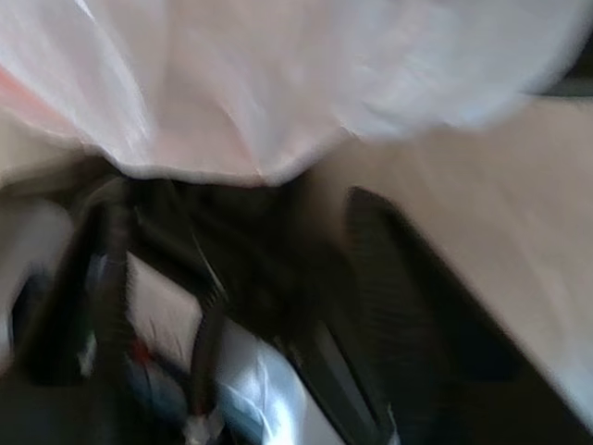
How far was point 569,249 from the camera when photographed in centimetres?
59.5

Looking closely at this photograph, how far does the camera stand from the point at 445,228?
0.636m

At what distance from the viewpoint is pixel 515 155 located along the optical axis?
56.6 centimetres

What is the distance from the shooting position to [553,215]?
1.912 ft

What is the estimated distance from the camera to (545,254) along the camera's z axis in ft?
1.998

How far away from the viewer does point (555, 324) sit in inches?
25.49

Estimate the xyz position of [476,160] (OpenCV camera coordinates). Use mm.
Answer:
(162, -57, 582)

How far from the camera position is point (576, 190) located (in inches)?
22.13

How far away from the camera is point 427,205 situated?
63.0 centimetres

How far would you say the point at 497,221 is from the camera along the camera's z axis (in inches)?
23.95
